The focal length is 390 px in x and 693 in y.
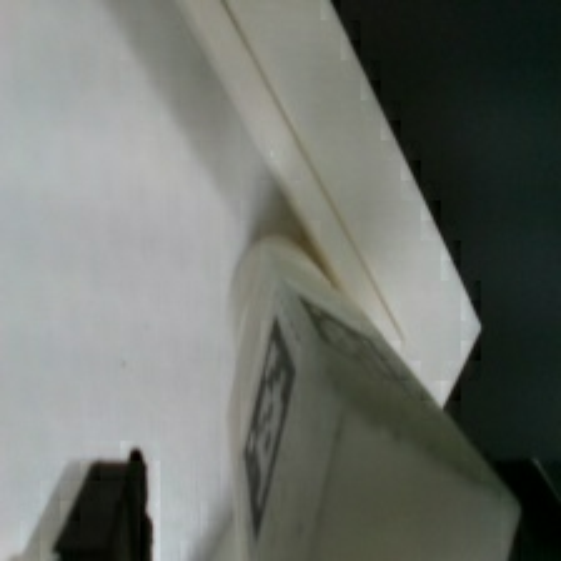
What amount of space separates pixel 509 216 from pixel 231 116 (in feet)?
0.373

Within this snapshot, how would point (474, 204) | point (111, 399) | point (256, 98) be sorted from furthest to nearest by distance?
point (474, 204) → point (111, 399) → point (256, 98)

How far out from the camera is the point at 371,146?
0.369ft

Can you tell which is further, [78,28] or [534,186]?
[534,186]

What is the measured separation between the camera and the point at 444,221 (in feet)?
0.502

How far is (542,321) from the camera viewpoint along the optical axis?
0.170 metres

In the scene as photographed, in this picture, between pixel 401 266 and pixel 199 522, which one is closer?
pixel 401 266

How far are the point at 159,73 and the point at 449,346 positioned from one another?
0.103 m

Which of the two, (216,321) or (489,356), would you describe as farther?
(489,356)

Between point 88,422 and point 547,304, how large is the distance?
18.1 cm

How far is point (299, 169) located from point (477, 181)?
8.4cm

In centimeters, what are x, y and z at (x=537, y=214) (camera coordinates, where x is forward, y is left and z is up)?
(16.3, -10.4, 1.4)

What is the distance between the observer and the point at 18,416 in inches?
4.86

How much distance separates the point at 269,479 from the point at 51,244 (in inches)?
3.62

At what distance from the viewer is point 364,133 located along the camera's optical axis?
11.2 cm

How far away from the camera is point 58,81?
0.375 feet

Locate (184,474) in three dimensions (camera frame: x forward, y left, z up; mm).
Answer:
(138, 35, -39)

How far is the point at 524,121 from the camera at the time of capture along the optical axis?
15.7 cm

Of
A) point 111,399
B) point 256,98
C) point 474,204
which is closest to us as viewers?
point 256,98

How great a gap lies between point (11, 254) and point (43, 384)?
0.024 metres

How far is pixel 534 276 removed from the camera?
166 mm

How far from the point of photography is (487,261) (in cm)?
16.0

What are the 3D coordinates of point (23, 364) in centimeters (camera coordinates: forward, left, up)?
(12.2, 8.0, -1.5)
